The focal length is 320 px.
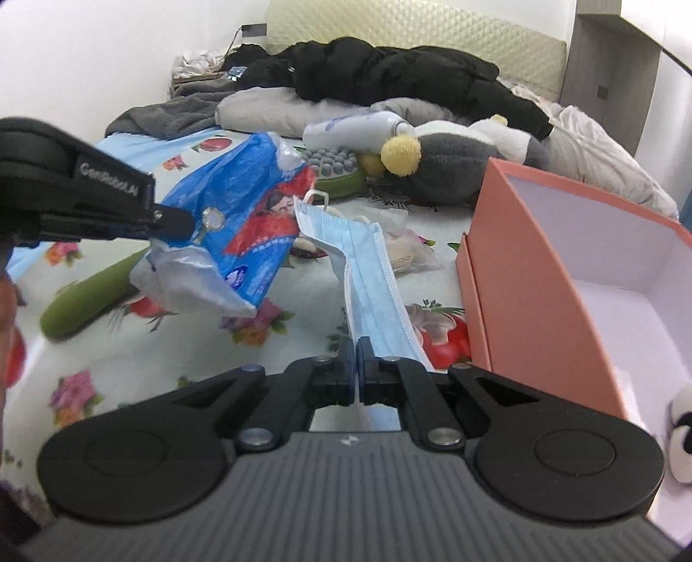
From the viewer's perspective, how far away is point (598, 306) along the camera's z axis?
0.288m

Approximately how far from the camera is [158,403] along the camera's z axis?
0.066 metres

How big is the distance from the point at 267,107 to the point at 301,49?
17.2 cm

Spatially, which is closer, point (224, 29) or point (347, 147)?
point (347, 147)

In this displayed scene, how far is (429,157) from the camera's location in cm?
35.1

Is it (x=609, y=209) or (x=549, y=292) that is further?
(x=609, y=209)

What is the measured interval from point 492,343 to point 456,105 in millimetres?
513

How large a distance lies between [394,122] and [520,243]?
0.840ft

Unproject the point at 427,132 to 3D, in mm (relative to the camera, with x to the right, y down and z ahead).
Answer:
(99, -177, 377)

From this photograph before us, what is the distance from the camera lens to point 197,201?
0.197 meters

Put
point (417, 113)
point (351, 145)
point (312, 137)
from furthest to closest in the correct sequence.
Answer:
point (417, 113), point (312, 137), point (351, 145)

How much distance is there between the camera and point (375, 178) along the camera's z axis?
1.456 ft

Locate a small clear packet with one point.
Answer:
[406, 259]

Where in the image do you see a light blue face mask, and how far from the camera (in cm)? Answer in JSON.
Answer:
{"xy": [368, 276], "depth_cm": 19.0}

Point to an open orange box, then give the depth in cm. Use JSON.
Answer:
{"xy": [532, 276], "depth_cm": 16.4}

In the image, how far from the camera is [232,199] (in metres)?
0.218

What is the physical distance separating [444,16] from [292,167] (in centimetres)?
187.4

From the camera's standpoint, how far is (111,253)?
29.2cm

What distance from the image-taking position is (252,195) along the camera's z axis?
0.227 metres

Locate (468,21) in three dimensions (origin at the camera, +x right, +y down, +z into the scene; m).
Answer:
(0.679, -1.441, 1.346)
